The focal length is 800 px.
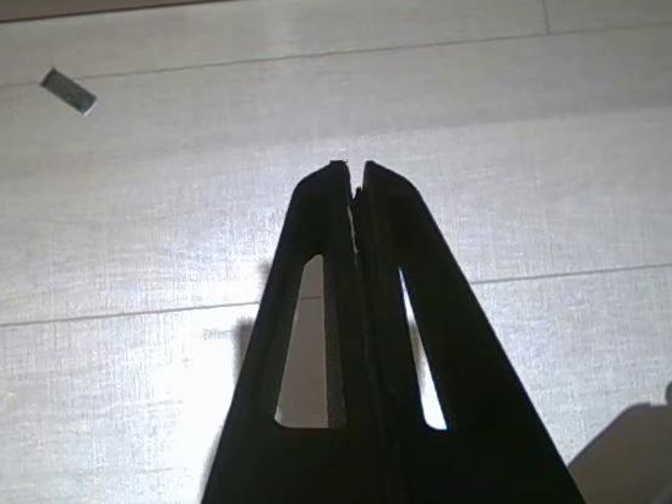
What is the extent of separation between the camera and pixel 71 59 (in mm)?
640

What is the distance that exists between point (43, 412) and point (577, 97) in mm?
492

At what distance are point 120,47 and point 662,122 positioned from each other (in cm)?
44.5

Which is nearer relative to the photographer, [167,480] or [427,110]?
[167,480]

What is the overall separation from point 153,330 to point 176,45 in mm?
234

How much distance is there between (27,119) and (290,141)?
217 millimetres

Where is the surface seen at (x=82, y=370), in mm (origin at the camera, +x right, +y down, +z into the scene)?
(-199, 93, 613)

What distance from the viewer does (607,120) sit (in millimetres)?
652

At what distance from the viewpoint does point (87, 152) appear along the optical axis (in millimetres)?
632

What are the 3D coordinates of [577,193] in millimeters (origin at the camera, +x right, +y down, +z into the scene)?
(190, -46, 645)

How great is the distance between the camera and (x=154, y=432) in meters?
0.611

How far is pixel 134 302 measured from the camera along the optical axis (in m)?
0.621

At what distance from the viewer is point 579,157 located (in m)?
0.648

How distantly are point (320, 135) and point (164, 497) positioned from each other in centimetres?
30.7

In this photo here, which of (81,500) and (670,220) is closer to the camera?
(81,500)

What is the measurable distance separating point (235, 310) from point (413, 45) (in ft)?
0.848

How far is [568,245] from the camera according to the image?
640 mm

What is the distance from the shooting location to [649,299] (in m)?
0.638

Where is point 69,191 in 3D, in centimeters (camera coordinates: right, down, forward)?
(-21.6, -4.9, 62.8)

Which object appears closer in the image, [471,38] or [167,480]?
[167,480]

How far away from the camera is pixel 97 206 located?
62.8 cm
